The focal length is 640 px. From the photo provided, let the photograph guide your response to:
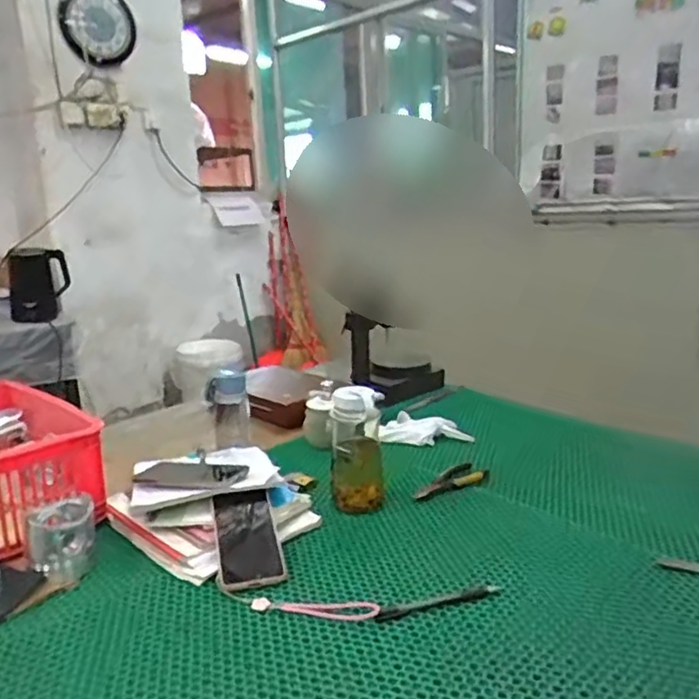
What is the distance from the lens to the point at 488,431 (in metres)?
1.202

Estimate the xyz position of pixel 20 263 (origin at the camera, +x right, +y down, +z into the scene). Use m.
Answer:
(-1.106, -0.290, 2.150)

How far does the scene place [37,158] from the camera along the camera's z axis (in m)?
2.312

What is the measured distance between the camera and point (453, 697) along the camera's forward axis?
58.4cm

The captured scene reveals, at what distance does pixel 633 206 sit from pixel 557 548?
5.781ft

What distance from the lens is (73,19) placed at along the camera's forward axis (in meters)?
2.249

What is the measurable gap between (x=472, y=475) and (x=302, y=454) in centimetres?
30.5

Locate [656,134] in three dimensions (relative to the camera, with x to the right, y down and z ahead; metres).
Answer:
(1.038, -0.726, 2.156)

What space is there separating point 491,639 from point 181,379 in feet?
7.644

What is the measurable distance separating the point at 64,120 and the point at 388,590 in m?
2.173

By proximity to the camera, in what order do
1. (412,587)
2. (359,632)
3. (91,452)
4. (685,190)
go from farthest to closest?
(685,190) → (91,452) → (412,587) → (359,632)

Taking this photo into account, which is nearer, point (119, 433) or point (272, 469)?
point (272, 469)

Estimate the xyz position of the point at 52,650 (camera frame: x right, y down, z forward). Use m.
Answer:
(-0.313, 0.317, 0.674)

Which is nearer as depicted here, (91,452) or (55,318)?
(91,452)

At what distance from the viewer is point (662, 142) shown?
7.171 ft

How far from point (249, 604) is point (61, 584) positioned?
0.240m

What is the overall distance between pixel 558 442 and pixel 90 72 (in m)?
2.127

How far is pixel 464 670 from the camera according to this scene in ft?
2.021

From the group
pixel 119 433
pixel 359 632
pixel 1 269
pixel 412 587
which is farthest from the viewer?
pixel 1 269

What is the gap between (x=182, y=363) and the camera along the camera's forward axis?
9.116 ft

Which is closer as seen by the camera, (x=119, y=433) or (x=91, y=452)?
(x=91, y=452)

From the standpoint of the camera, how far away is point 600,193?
7.546 ft

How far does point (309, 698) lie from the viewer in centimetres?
59.0
